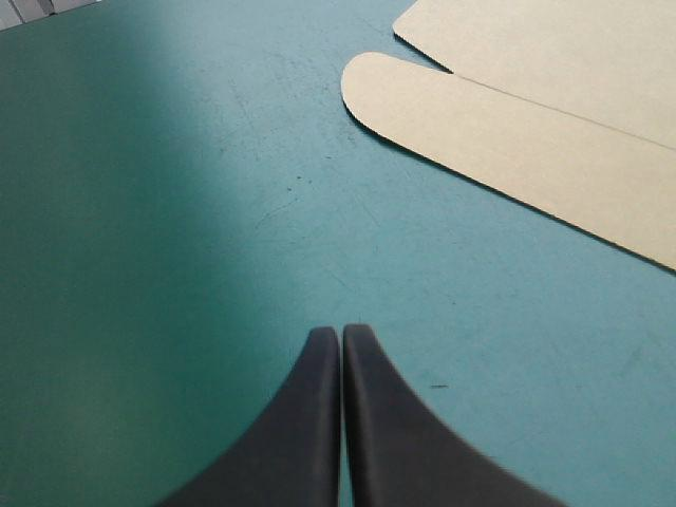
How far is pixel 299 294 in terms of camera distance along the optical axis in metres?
0.323

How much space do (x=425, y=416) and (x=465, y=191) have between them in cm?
29.8

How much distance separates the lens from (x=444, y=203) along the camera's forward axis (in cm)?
35.7

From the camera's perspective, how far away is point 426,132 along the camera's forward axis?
40.6 centimetres

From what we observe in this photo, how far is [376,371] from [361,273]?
0.771 ft

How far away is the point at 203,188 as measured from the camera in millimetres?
397

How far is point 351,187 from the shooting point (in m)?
0.378

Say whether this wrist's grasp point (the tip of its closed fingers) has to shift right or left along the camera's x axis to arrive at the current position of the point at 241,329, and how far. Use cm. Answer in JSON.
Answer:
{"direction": "left", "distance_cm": 5.7}

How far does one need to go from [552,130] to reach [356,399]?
357mm

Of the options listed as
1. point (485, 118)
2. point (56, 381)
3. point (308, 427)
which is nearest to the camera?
point (308, 427)

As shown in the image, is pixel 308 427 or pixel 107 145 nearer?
pixel 308 427

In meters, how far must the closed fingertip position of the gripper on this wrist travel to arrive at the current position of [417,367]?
0.176

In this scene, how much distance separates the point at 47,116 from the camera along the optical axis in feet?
1.605

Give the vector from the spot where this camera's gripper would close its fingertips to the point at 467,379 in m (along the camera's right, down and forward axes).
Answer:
(0.069, 0.049, 0.157)

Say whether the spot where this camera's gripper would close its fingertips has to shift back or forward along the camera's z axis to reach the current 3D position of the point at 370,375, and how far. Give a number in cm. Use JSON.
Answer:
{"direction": "back", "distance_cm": 2.8}

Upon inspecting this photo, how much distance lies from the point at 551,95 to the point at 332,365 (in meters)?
0.386

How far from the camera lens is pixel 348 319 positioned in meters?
0.308

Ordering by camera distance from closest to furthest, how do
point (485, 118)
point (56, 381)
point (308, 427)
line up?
1. point (308, 427)
2. point (56, 381)
3. point (485, 118)

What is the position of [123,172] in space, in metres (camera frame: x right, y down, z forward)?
(-0.169, -0.044, 0.422)

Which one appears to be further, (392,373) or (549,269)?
(549,269)

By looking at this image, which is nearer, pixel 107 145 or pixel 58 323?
pixel 58 323

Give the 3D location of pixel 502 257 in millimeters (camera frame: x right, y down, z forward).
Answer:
(104, 18, 324)

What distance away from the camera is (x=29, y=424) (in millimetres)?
291

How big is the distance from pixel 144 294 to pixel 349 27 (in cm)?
33.4

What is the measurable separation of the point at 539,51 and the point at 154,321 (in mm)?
380

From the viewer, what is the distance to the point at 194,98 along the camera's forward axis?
0.478 meters

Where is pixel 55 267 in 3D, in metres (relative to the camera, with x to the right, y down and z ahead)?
(-0.191, 0.028, 0.362)
